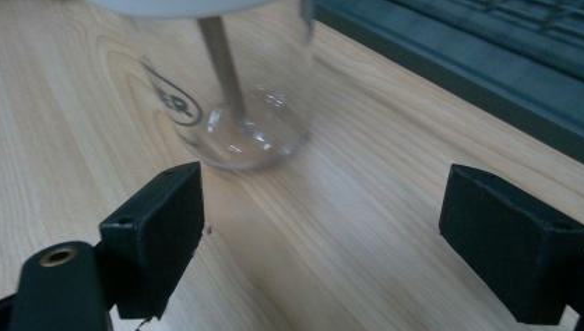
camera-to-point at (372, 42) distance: 8.4 in
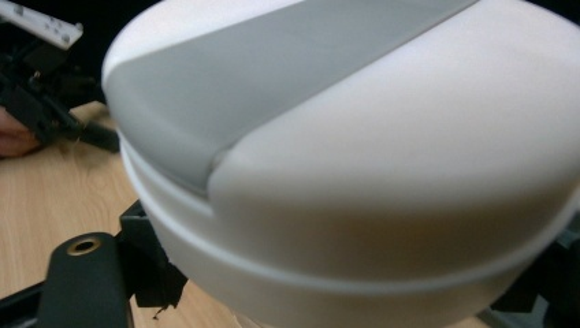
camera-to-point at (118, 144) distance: 12.4 in
